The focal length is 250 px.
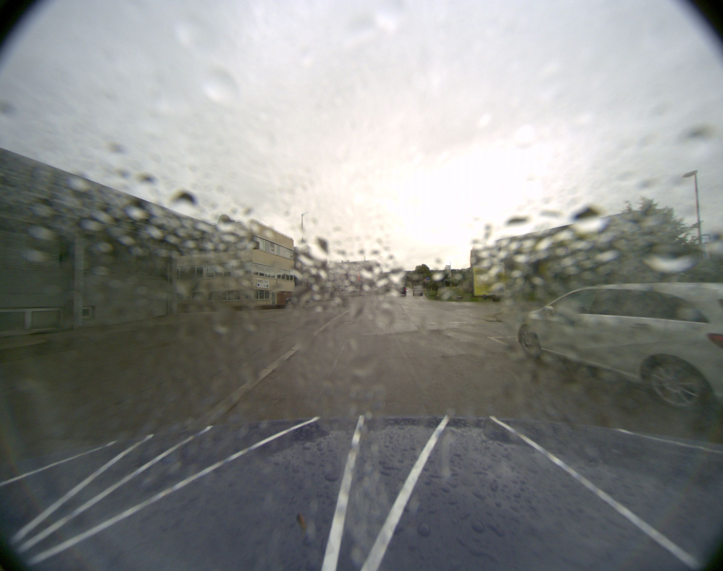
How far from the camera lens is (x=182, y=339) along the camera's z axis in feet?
28.3

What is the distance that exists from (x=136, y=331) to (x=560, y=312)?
15227 mm

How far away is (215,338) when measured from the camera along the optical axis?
8509 millimetres

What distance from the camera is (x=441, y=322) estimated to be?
13.3 meters

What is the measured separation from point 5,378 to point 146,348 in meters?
2.50

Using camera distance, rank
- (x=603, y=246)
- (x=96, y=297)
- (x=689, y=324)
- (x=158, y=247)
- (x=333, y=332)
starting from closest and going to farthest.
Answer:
(x=689, y=324), (x=333, y=332), (x=96, y=297), (x=158, y=247), (x=603, y=246)

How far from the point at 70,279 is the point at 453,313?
20.8 metres

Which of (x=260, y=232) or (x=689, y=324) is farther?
(x=260, y=232)

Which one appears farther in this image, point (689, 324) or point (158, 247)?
point (158, 247)

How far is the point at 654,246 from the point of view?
1266cm

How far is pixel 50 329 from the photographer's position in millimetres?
10834

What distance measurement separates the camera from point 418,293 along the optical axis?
46.2 metres

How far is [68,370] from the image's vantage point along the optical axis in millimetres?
5501

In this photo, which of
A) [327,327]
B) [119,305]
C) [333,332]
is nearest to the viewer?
[333,332]

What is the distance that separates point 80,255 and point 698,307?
62.0ft

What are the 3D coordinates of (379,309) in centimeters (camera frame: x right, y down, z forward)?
(144, 183, 2209)

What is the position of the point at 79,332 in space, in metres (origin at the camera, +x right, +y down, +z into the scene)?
(-12.62, 1.95, 11.32)

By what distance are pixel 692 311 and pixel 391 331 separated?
8.00 meters

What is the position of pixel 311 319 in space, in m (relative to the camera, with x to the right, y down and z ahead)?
(-2.67, 1.63, 13.20)

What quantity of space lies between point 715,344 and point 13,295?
18.6 m

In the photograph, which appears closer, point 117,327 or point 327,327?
point 327,327

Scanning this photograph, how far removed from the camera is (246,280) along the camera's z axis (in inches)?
1141

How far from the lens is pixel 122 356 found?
661 cm
